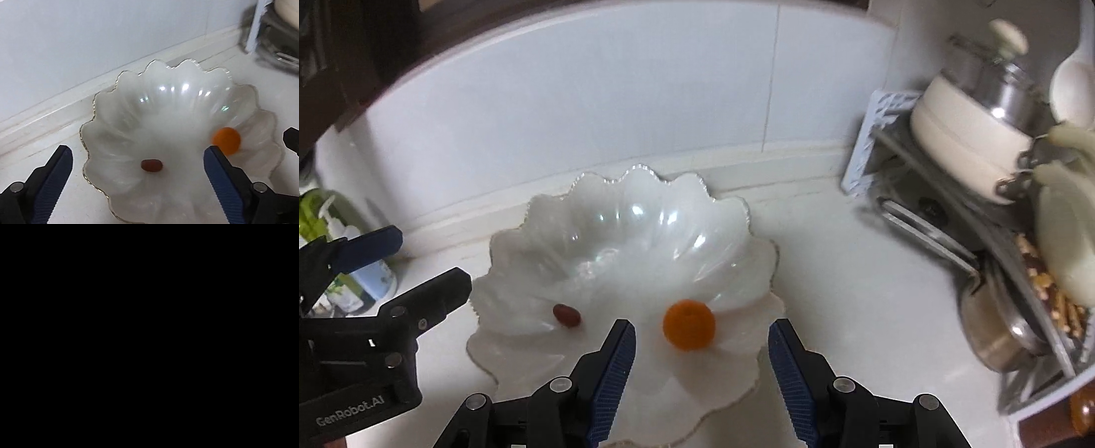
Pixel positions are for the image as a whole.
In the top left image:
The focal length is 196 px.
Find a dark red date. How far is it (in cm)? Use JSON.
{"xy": [151, 165], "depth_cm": 26.5}
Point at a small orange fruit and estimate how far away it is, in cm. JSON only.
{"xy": [228, 139], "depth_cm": 26.3}
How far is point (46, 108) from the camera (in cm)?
31.5
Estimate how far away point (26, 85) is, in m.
0.270
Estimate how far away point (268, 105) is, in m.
0.346
